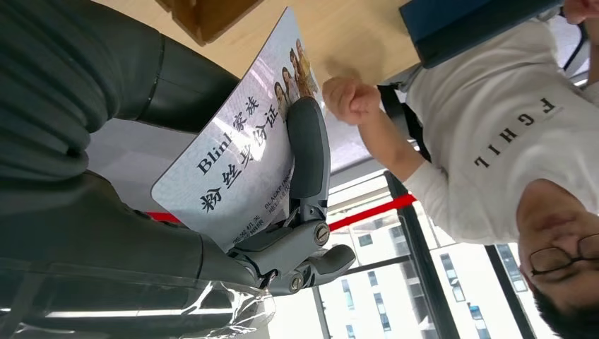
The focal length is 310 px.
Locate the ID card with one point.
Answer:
(233, 162)

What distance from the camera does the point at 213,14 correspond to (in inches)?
9.93

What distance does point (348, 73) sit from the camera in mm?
576

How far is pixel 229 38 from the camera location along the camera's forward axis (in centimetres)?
43.4

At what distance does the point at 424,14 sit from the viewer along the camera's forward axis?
43.1 centimetres

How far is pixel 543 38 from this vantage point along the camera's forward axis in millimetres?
653
